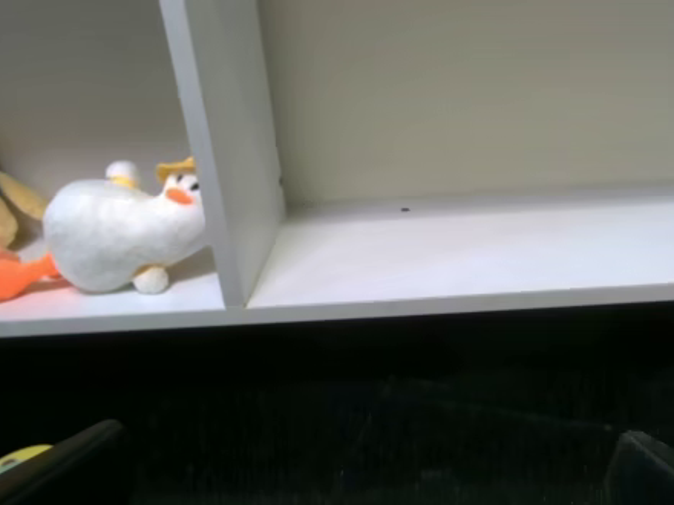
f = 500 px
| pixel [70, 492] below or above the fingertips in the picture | below |
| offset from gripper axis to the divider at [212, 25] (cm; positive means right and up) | -9.7, 6.7 |
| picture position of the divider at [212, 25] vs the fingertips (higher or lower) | higher |
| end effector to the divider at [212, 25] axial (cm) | 25.1 |
